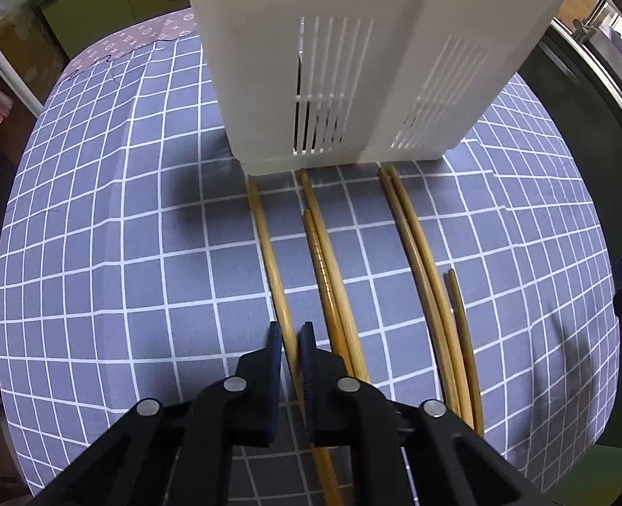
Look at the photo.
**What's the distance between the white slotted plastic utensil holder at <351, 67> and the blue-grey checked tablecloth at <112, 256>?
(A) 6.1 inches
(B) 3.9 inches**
A

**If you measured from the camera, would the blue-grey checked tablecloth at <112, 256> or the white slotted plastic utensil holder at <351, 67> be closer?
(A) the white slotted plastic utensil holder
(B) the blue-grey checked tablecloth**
A

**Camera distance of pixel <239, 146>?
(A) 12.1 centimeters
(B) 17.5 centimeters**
A

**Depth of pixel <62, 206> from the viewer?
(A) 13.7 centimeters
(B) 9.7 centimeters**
A

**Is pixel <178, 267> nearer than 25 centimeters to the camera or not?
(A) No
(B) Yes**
B

